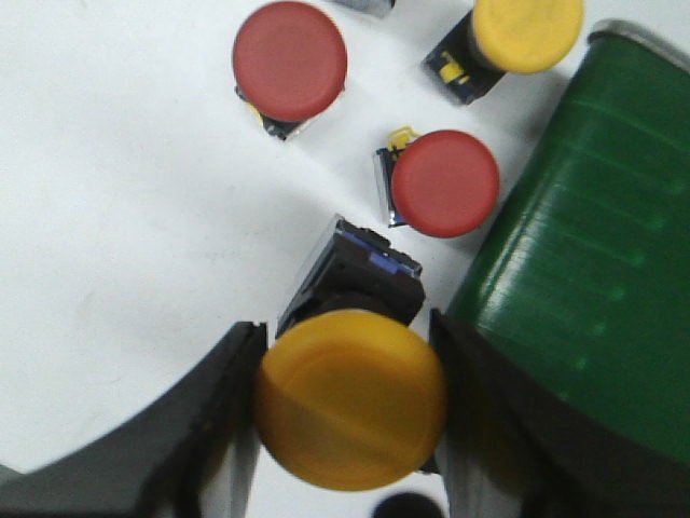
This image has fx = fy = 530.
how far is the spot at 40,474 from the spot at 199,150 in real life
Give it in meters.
About 0.204 m
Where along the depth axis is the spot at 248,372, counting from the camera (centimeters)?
About 10.7 cm
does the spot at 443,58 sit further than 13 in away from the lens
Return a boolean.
False
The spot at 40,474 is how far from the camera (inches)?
About 2.5 in
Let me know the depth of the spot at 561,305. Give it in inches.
About 7.8 in
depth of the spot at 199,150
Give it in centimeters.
About 25.2 cm
